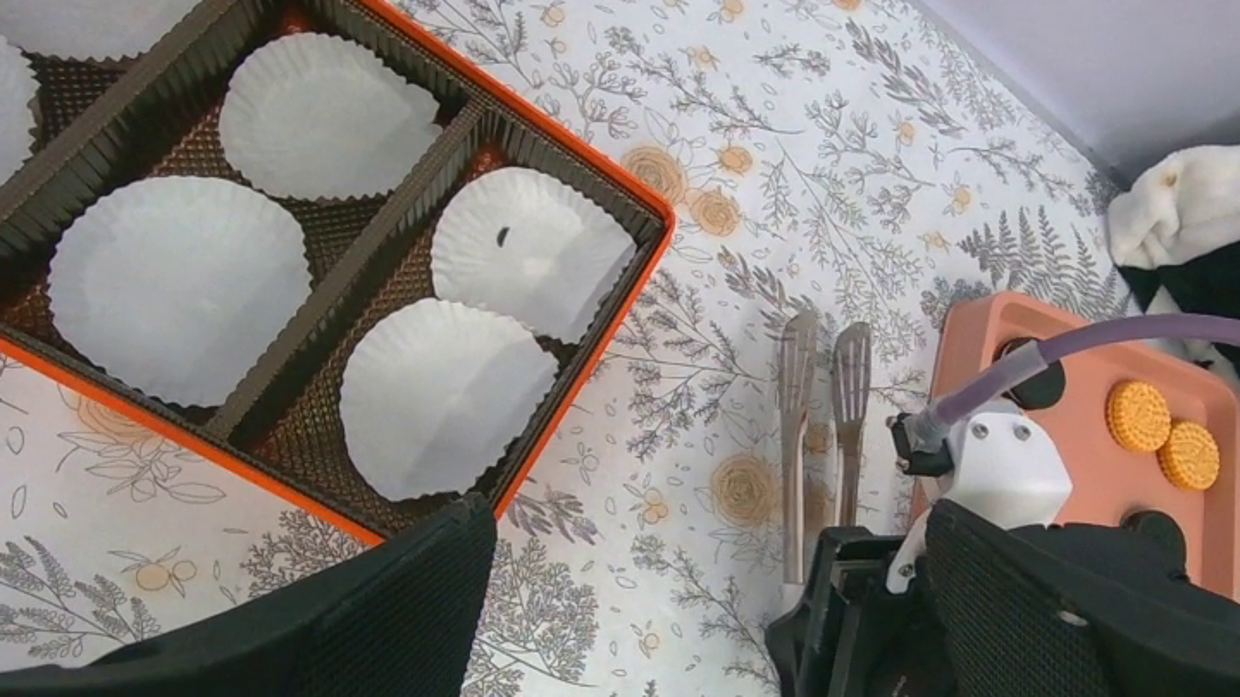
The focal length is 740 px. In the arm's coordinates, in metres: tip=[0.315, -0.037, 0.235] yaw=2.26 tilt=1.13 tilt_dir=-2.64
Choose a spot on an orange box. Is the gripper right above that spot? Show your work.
Orange box: pixel (128, 112)
Spot straight below the gripper: (546, 555)
Gap right in the image ≈ -0.181 m
Gap up in the image ≈ 0.170 m
Image right, in the arm's axes = (cos(yaw), sin(yaw)) = (cos(2.26), sin(2.26)) = (-0.636, 0.772)
Image up, in the arm's axes = (-sin(yaw), cos(yaw)) = (-0.772, -0.636)
Move = gap right × image right + gap up × image up = -0.181 × (-0.636, 0.772) + 0.170 × (-0.772, -0.636) = (-0.016, -0.248) m
Goal = tip + move = (0.315, -0.037) + (-0.016, -0.248) = (0.299, -0.285) m
Distance to move = √((-0.016)² + (-0.248)²) = 0.249 m
Lined up (within 0.02 m)? 0.249 ≥ 0.02, so no
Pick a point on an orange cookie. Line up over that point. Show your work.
Orange cookie: pixel (1137, 417)
Spot straight below the gripper: (546, 555)
Gap right in the image ≈ 0.371 m
Gap up in the image ≈ 0.095 m
Image right, in the arm's axes = (cos(yaw), sin(yaw)) = (cos(2.26), sin(2.26)) = (-0.636, 0.772)
Image up, in the arm's axes = (-sin(yaw), cos(yaw)) = (-0.772, -0.636)
Move = gap right × image right + gap up × image up = 0.371 × (-0.636, 0.772) + 0.095 × (-0.772, -0.636) = (-0.309, 0.226) m
Goal = tip + move = (0.315, -0.037) + (-0.309, 0.226) = (0.006, 0.189) m
Distance to move = √((-0.309)² + 0.226²) = 0.383 m
Lined up before moving (within 0.02 m)? 0.383 ≥ 0.02, so no
